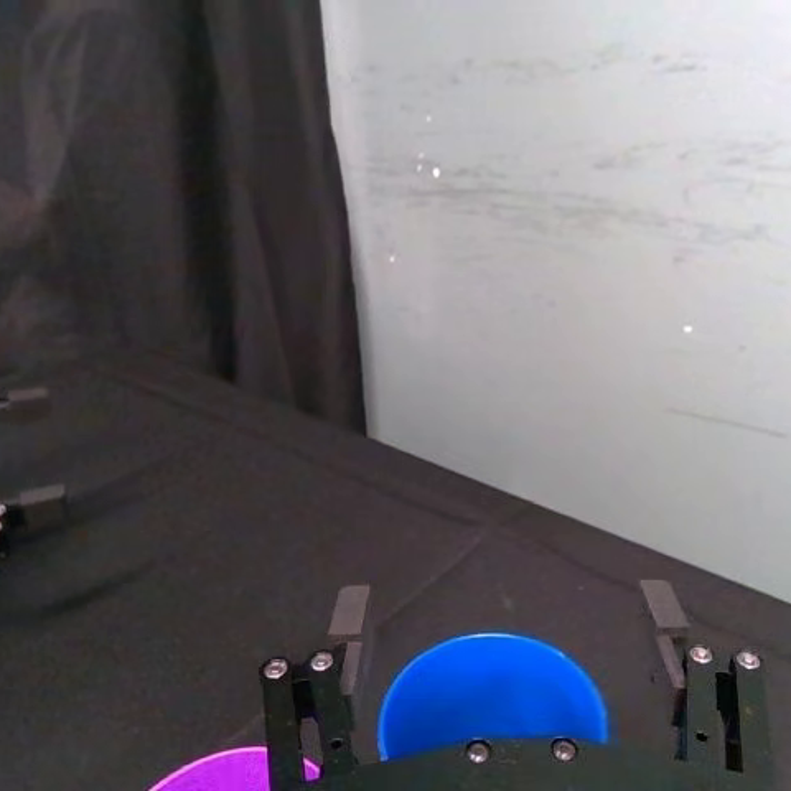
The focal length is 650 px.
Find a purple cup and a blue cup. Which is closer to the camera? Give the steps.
Purple cup: pixel (243, 767), depth ≈ 18.8 cm
Blue cup: pixel (477, 684), depth ≈ 22.9 cm
Compare the depths: 18.8 < 22.9
Answer: purple cup
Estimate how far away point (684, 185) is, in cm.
58.9
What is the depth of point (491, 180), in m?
0.71
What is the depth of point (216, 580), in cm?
38.1
